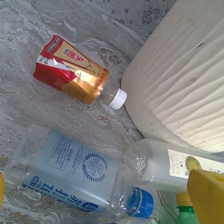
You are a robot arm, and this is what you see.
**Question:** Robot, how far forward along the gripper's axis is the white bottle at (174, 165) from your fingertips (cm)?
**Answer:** 10.5 cm.

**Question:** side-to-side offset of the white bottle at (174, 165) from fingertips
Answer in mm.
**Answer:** 98 mm to the right.

